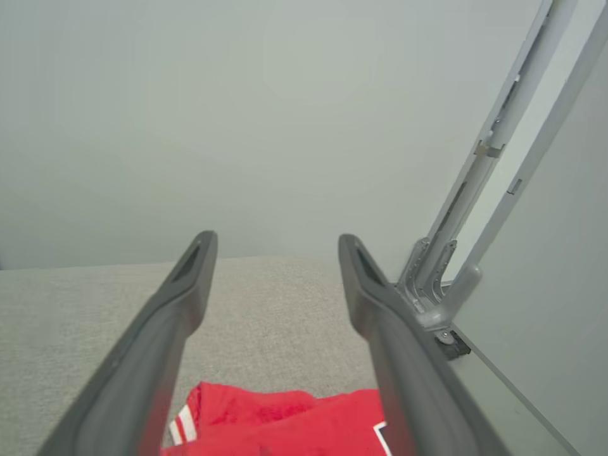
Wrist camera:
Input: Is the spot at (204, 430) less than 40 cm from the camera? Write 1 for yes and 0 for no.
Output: 1
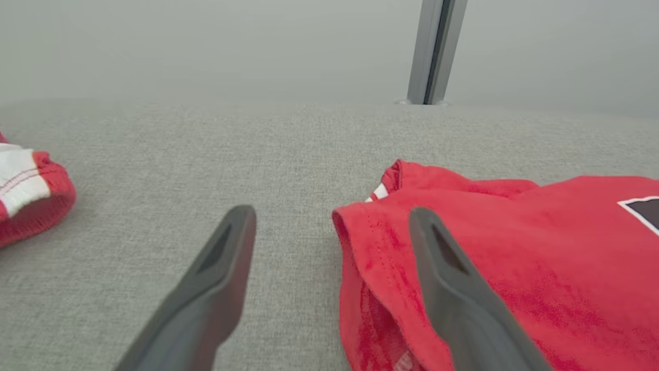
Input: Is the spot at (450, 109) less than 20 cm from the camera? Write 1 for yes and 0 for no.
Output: 0
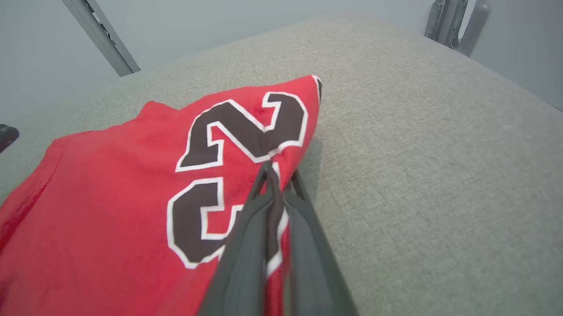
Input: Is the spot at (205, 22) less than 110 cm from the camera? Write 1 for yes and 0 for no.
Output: 1
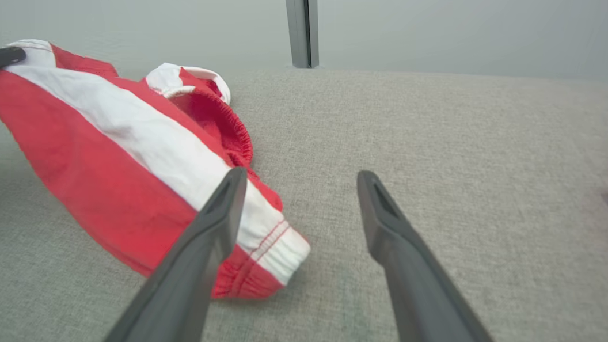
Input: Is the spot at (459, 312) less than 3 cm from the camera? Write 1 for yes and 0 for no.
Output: 0
